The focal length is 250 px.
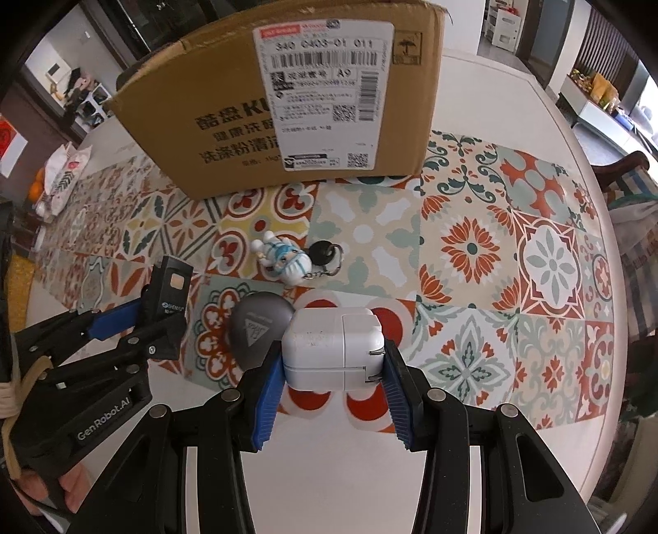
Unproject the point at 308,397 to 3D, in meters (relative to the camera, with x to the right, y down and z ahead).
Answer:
(-0.018, 0.084, 0.172)

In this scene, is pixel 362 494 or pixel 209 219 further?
pixel 209 219

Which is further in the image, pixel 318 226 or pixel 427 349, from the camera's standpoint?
pixel 318 226

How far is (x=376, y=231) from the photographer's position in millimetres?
200

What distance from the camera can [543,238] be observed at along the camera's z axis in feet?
0.58

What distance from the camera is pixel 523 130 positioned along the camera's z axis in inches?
8.45

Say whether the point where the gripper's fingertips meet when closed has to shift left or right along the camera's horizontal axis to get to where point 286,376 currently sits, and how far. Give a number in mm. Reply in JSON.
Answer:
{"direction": "left", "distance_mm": 21}

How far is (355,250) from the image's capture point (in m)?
0.20

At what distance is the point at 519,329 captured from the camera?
16.1 centimetres

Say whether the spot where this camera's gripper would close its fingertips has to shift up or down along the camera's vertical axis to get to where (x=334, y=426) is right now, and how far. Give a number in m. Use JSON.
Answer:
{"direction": "down", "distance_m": 0.068}

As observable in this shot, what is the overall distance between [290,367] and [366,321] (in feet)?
0.12

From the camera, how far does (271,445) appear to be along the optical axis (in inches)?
6.48

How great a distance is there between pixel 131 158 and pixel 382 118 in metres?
0.45

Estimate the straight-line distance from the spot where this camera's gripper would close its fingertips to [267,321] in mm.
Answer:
57

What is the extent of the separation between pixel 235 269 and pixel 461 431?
20.2 centimetres

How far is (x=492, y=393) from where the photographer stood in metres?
0.15

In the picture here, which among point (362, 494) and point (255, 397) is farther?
point (362, 494)

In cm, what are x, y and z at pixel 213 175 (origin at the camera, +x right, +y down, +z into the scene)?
(-10.7, -9.6, 19.4)

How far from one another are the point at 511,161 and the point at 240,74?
269mm

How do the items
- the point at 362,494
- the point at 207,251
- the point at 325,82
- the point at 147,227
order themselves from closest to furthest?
the point at 325,82, the point at 362,494, the point at 207,251, the point at 147,227

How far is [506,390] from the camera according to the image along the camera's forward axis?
15.0 cm

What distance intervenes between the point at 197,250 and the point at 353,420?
0.20m

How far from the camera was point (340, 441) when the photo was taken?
6.29 inches

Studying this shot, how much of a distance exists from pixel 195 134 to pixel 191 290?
138 millimetres

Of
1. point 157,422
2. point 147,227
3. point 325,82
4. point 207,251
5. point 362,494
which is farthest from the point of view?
point 147,227

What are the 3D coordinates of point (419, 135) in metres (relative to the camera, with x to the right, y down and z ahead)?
(0.064, -0.109, 0.156)

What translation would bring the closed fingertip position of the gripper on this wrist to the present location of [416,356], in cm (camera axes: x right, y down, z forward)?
(5.9, 1.6, 4.1)
